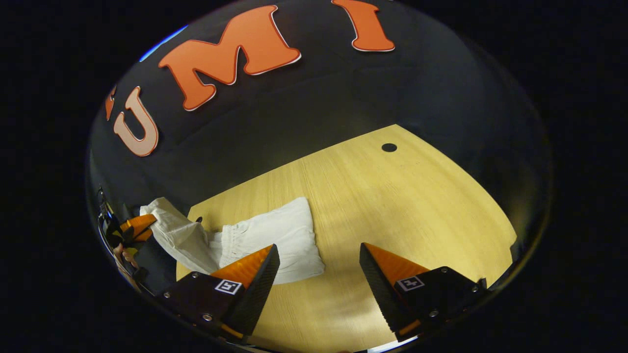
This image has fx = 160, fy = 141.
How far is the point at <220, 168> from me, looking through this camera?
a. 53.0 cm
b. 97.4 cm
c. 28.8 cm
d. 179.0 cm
a.
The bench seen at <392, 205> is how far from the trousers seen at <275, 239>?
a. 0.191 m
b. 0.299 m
b.
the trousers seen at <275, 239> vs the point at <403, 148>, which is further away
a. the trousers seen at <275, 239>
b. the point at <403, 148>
b.
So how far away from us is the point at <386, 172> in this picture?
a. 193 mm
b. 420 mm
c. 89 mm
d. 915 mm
b.
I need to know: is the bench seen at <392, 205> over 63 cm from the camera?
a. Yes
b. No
b.
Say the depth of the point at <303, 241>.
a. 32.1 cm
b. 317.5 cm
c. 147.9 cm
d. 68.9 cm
a.
